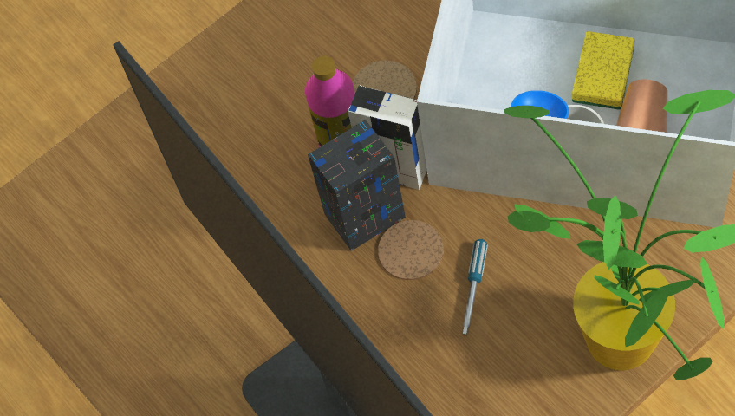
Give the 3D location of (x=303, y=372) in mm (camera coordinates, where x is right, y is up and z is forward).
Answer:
(-83, -215, 2014)

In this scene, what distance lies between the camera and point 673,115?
214.2 cm

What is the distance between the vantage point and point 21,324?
278.8 centimetres

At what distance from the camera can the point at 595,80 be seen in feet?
7.062

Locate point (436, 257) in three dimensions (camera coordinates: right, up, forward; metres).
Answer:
(0.093, -0.067, 2.077)

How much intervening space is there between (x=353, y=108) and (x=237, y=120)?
27.3cm

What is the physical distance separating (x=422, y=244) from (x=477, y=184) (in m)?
0.112

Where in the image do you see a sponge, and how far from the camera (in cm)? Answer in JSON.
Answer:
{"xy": [603, 70], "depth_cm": 215.8}

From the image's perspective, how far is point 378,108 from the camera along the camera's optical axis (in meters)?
1.998

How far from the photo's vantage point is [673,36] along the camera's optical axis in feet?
7.223

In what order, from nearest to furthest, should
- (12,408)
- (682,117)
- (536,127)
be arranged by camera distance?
1. (536,127)
2. (682,117)
3. (12,408)

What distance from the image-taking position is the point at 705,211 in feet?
6.640

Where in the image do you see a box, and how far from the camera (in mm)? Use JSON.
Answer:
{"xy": [393, 130], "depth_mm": 2004}

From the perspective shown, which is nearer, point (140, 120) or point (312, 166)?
point (312, 166)

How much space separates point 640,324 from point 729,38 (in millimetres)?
644

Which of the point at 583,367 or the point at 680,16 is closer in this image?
the point at 583,367

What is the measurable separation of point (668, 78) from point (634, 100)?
0.381 ft

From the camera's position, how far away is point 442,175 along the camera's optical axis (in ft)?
6.895

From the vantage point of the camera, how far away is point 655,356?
198.3 cm
